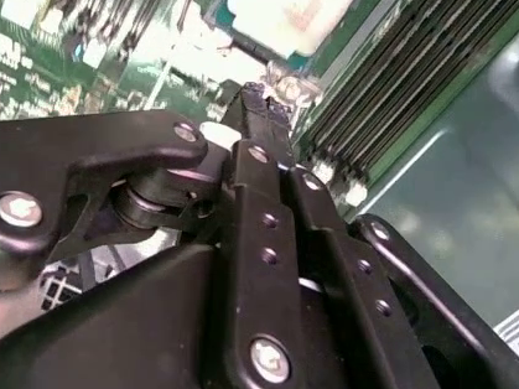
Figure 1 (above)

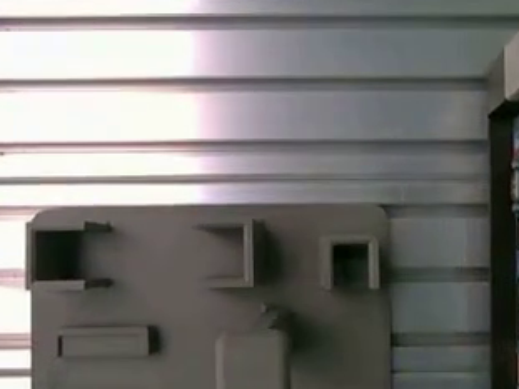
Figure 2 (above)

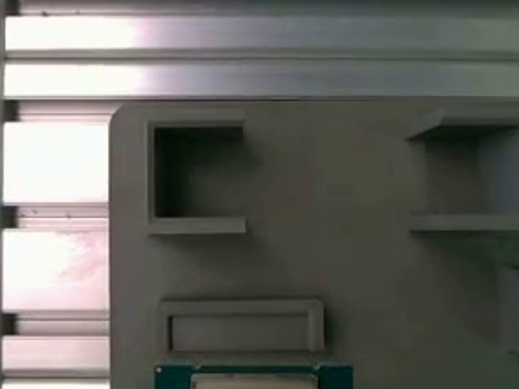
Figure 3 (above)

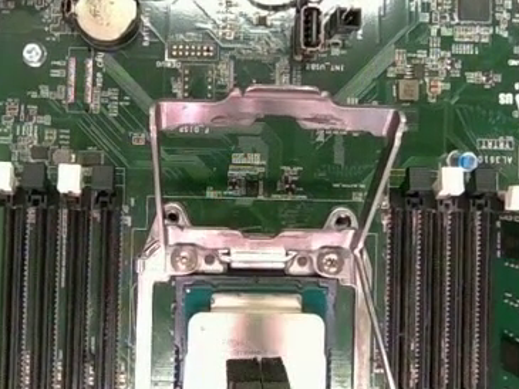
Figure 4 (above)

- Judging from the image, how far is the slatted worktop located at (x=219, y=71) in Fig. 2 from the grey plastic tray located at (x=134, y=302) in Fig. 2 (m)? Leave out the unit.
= 0.153
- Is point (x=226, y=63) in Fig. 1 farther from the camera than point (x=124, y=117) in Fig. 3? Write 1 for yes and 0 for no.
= 0
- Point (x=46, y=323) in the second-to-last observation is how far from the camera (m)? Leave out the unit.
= 0.253
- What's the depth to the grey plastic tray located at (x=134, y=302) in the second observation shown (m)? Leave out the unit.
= 0.410
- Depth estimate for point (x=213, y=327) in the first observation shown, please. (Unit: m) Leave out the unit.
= 0.069
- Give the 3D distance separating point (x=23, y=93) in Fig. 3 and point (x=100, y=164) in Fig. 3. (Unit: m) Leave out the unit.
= 0.040
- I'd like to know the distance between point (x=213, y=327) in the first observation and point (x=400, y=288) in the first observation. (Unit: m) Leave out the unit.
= 0.057
